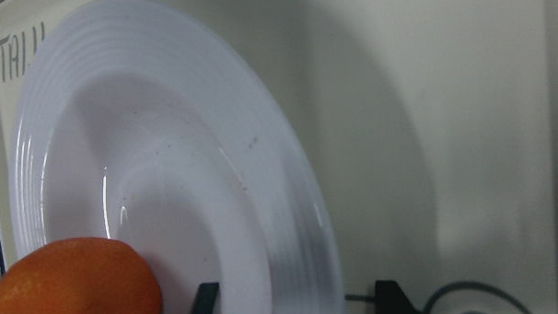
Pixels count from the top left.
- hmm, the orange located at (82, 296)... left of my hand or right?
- left
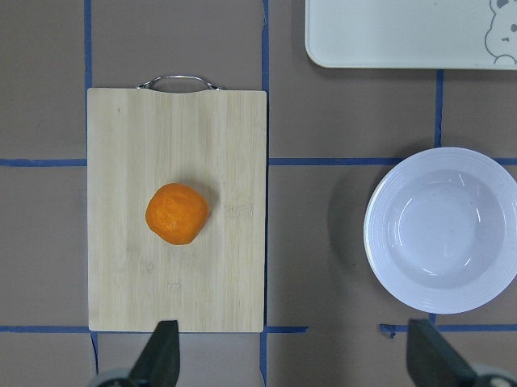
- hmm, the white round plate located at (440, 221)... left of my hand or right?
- right
